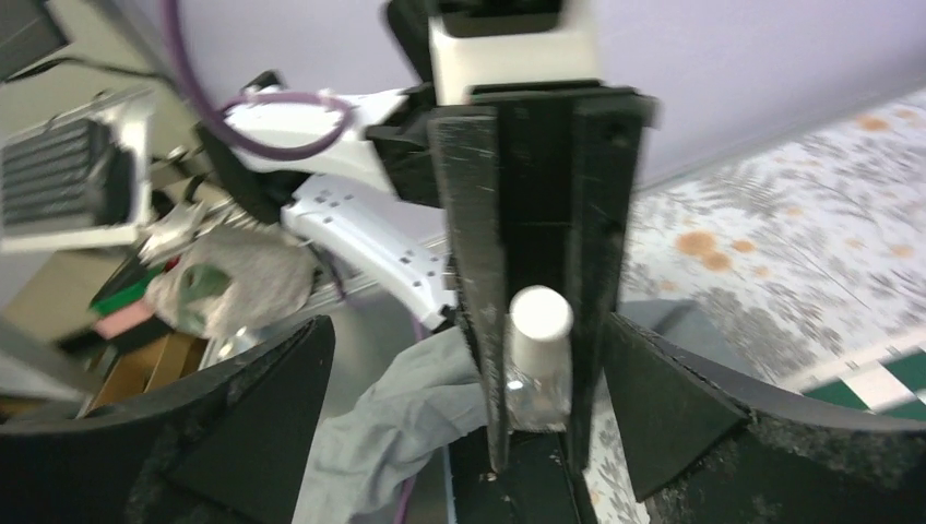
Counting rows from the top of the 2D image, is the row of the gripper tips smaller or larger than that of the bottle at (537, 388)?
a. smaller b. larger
a
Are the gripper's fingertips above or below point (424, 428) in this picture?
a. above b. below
a
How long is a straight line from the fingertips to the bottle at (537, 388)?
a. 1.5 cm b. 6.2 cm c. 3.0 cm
c
